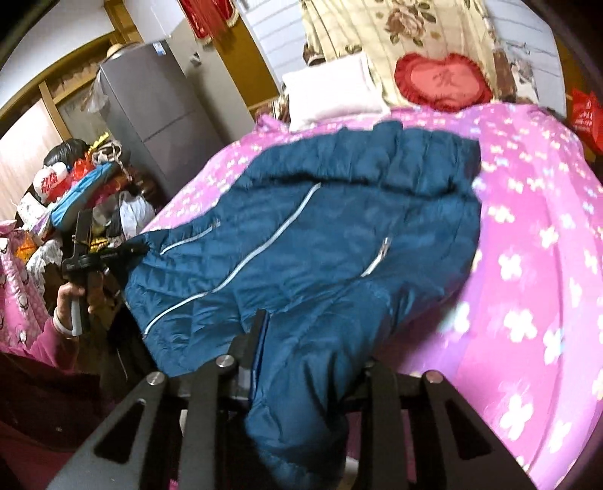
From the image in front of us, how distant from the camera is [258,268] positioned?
11.88 inches

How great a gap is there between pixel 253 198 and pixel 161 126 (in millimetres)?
1255

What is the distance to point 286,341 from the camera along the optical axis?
0.304 feet

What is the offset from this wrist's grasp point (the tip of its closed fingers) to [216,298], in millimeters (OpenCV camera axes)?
(-95, 15, 146)

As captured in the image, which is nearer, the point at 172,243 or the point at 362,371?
the point at 362,371

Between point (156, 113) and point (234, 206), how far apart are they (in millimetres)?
1270

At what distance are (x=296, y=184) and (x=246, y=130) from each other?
1.571 m

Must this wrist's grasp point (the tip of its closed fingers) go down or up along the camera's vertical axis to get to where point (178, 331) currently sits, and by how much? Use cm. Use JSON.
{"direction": "down", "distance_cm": 5.2}

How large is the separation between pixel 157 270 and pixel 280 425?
1.202 feet

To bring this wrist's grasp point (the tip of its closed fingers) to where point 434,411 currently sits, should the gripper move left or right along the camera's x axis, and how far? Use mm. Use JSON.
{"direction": "right", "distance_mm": 43}

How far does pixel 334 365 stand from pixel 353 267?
0.187 metres

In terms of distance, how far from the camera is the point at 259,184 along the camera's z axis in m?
0.496

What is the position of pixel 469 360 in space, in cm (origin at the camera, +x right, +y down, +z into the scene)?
(16.5, 9.5, 15.1)

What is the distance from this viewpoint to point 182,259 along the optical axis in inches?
14.52

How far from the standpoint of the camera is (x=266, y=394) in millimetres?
73

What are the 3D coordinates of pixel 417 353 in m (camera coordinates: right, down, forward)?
(0.119, 0.091, 0.182)

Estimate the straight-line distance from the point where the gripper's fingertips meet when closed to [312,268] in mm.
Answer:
145

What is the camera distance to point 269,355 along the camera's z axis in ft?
0.290

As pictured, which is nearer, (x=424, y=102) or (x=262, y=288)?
(x=262, y=288)

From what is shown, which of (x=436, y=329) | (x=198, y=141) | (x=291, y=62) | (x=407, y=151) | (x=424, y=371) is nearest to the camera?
(x=424, y=371)

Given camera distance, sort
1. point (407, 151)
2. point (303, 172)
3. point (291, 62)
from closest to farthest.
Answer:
point (407, 151)
point (303, 172)
point (291, 62)

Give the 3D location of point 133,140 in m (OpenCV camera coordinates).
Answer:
(-1.023, -0.757, 1.100)

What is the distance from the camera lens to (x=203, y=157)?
148.0 centimetres

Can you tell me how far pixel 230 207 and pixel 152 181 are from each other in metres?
1.148

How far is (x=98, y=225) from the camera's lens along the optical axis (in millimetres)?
1034

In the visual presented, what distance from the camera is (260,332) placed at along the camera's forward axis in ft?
0.318
